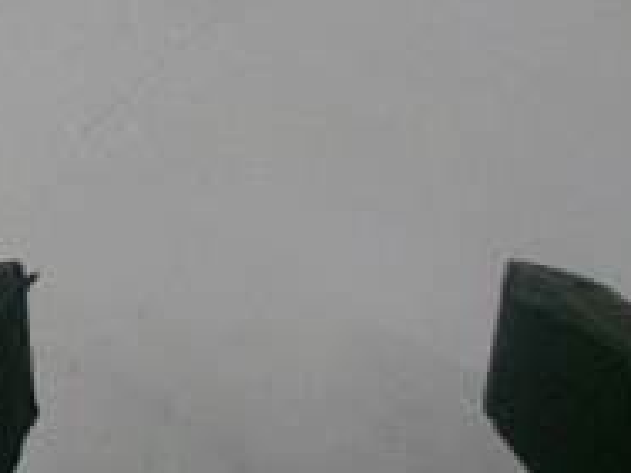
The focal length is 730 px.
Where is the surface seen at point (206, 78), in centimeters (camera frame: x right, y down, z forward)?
(-3.6, -5.1, 23.9)

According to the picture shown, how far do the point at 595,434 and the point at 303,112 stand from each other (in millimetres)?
158

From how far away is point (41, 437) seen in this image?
0.476 feet

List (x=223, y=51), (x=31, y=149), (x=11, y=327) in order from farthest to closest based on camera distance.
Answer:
1. (x=223, y=51)
2. (x=31, y=149)
3. (x=11, y=327)

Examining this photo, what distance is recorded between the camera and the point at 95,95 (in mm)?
231

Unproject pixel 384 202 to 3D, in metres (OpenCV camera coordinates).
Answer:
(0.017, -0.009, 0.201)

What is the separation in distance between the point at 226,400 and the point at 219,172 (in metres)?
0.07

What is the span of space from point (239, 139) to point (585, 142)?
9.8 centimetres

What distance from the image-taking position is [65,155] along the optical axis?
0.680ft

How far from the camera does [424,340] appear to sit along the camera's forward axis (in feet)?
0.56

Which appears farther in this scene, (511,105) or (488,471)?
(511,105)

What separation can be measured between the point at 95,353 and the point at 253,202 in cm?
6.1

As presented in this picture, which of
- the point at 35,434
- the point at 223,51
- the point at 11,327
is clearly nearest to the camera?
the point at 11,327

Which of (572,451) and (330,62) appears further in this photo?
(330,62)

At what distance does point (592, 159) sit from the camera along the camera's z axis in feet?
0.71

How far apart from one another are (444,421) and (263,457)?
0.04m

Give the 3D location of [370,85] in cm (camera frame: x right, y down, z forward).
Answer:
(1.6, -4.7, 23.8)

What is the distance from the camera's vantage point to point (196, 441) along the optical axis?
0.15m

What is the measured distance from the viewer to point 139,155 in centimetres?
21.0

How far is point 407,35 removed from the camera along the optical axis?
259 mm

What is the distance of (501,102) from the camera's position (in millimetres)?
234

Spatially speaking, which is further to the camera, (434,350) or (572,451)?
(434,350)

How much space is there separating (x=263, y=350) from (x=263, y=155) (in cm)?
6.8
